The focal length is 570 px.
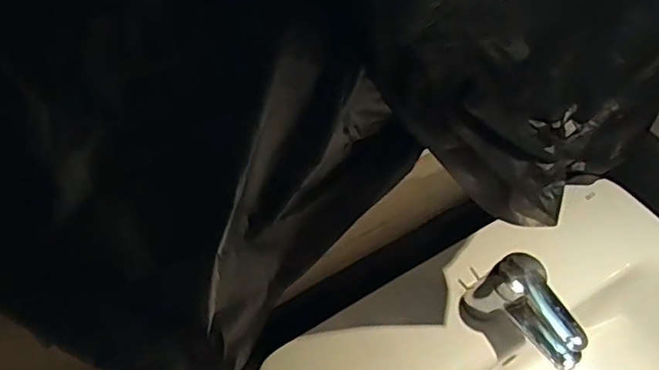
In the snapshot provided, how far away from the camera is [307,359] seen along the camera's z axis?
1.936ft

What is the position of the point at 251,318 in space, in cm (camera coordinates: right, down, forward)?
(-6.6, 11.2, 47.5)

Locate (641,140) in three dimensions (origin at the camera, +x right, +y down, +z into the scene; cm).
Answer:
(42.7, -6.1, 77.6)

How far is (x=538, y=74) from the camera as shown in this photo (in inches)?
16.10

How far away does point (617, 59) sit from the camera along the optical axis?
43.1cm

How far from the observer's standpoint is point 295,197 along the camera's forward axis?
0.417 m

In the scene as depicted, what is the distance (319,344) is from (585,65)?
14.66 inches

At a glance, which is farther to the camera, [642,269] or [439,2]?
[642,269]

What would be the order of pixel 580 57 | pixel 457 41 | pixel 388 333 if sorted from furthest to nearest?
pixel 388 333
pixel 580 57
pixel 457 41

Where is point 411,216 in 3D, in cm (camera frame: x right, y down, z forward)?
(9.7, 3.8, 67.5)

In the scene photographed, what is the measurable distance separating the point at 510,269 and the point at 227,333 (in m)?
0.277

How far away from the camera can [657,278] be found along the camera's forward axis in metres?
0.702

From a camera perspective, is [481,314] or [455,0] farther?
[481,314]

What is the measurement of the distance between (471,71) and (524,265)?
0.260 meters

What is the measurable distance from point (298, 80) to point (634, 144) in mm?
636

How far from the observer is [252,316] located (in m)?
0.477

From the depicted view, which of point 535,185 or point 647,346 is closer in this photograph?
point 535,185

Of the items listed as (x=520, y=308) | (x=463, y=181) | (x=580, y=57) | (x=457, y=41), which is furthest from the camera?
(x=520, y=308)

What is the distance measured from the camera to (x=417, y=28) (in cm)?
27.0

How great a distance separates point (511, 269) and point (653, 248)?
0.273 m

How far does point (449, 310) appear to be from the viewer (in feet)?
2.109

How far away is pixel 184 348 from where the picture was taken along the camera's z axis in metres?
0.420

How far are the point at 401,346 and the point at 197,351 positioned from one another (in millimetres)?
274
